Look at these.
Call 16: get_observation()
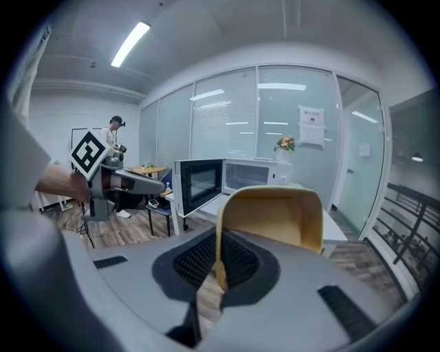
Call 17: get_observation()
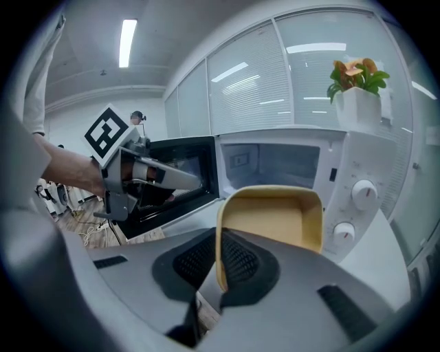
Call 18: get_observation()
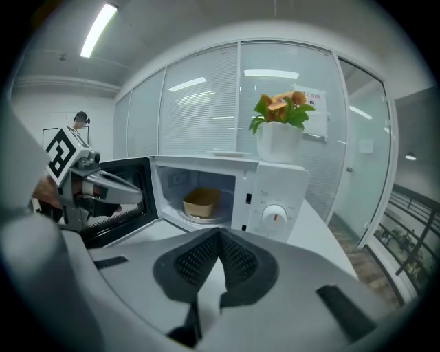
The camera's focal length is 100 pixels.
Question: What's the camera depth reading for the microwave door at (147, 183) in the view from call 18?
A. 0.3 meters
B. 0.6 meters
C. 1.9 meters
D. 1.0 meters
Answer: A

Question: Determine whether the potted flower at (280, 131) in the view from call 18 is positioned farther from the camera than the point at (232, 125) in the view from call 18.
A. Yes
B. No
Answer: B

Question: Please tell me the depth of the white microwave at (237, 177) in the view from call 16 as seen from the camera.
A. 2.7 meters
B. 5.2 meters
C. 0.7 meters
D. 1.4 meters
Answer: C

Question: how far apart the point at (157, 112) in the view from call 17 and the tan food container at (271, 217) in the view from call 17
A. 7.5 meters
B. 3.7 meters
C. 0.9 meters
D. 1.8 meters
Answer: B

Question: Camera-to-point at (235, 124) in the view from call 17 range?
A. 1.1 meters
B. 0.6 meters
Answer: A

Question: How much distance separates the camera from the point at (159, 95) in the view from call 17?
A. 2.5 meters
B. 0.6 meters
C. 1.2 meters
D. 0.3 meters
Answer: A

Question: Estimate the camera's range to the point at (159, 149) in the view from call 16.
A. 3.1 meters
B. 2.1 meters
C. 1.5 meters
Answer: B

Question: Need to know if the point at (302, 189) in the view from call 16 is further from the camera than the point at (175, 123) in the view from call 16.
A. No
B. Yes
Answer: A

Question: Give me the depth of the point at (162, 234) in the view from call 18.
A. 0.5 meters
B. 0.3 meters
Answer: B

